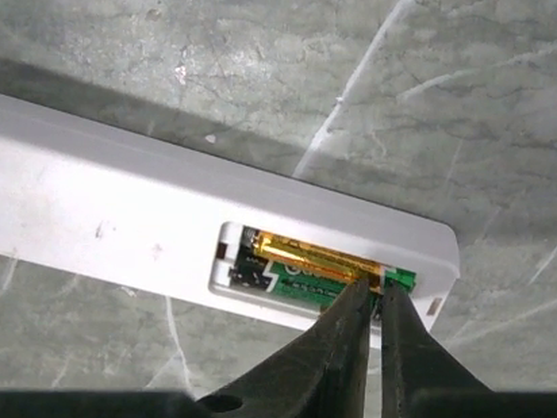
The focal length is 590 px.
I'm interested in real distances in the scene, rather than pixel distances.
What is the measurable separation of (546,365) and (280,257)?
0.339 ft

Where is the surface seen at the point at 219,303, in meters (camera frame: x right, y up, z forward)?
(-0.015, -0.025, 0.160)

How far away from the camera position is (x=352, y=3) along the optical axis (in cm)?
13.5

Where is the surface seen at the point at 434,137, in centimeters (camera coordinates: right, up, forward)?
(4.0, 1.9, 14.8)

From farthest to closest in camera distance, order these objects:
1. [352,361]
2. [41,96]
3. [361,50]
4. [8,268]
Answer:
1. [8,268]
2. [41,96]
3. [361,50]
4. [352,361]

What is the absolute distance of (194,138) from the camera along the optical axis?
6.31 inches

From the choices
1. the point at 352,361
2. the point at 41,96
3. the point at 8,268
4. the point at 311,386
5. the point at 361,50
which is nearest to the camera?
the point at 311,386

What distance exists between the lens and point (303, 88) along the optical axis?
14.7 centimetres

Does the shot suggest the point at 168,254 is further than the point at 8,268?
No

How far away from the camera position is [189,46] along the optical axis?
0.483 feet

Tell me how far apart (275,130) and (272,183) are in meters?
0.015

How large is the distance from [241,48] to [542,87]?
7.4cm

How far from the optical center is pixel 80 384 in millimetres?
220

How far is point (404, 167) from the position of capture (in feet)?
0.505

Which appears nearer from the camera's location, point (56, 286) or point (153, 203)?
point (153, 203)

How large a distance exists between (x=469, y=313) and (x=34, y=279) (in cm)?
13.4

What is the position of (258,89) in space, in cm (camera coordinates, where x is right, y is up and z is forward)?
(-0.4, 2.9, 15.0)

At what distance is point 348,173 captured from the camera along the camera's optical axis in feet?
0.520

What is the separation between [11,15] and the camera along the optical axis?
15.1 cm

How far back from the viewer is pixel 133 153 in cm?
14.7

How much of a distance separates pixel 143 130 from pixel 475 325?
0.372 feet

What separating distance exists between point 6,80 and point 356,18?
0.289 feet
